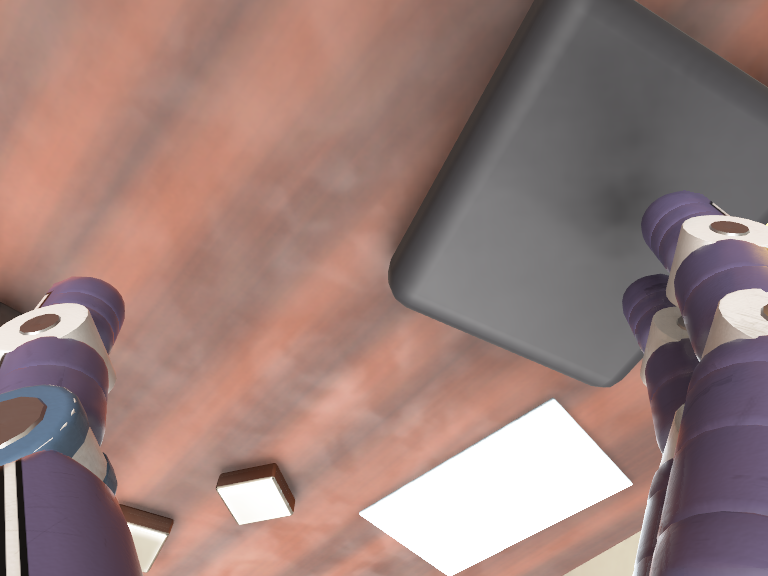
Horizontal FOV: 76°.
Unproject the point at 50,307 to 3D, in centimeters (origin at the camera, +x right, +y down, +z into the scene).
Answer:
(-7.5, 0.4, 11.0)

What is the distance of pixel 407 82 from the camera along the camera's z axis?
0.156m

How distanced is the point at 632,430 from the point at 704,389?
199 millimetres

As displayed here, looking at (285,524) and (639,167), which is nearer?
(639,167)

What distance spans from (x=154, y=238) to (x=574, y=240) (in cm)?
14.6

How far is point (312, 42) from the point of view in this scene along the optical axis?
14.9 centimetres

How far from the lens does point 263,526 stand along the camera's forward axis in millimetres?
264

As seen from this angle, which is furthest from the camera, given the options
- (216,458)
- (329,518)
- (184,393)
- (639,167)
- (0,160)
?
(329,518)

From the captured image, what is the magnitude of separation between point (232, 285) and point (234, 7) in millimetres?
95

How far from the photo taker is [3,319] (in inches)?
7.27

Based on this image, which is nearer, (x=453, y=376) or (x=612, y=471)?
(x=453, y=376)

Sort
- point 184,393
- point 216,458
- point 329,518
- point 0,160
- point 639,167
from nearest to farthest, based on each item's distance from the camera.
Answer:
point 639,167 → point 0,160 → point 184,393 → point 216,458 → point 329,518

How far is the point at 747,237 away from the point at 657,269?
68 millimetres

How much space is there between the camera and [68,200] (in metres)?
0.171

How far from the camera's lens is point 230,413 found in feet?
0.731

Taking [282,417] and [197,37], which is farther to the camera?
[282,417]

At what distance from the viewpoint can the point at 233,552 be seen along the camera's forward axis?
0.274 metres

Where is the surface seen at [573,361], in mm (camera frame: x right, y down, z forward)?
(68, 26, 176)

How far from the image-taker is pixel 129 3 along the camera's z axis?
0.468 feet

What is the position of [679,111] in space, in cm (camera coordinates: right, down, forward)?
(8.1, -4.8, 13.4)

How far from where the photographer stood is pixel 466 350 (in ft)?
0.687

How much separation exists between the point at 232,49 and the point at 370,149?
0.170ft

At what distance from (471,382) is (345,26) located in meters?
0.149
